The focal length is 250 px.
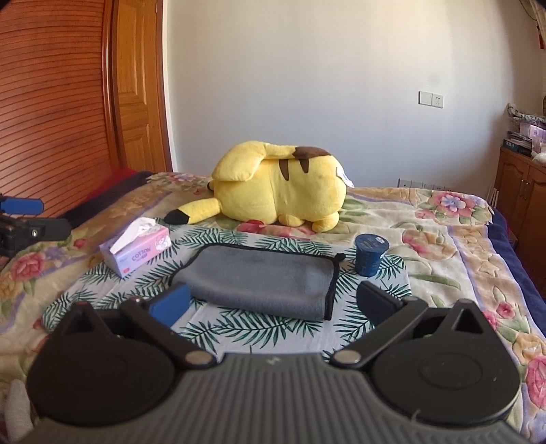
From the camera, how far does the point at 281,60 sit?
1.370 m

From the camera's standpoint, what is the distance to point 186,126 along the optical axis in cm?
178.8

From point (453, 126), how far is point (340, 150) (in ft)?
2.572

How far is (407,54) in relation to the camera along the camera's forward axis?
110.7 cm

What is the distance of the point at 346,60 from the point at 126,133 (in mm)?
1489

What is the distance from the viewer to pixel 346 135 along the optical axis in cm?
148.0

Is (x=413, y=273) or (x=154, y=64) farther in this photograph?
(x=154, y=64)

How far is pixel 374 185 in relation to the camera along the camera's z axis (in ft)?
5.133

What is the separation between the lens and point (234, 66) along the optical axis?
1.467 m

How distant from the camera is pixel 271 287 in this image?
0.429 m

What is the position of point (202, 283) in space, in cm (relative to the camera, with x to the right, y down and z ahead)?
(-12.7, 10.3, 42.5)

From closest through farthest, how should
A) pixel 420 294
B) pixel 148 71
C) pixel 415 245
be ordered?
pixel 420 294, pixel 415 245, pixel 148 71

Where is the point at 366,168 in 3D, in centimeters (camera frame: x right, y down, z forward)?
(59.4, -36.1, 153.3)

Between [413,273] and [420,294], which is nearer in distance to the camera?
[420,294]

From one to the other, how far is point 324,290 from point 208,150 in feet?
5.483

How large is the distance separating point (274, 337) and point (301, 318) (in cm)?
5.5

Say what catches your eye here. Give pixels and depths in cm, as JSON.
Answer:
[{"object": "blue cup", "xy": [370, 254], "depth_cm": 43.8}, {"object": "palm-leaf sheet", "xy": [259, 328], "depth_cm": 36.2}, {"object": "tissue box", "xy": [136, 251], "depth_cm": 47.4}]

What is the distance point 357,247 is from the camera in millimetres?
450
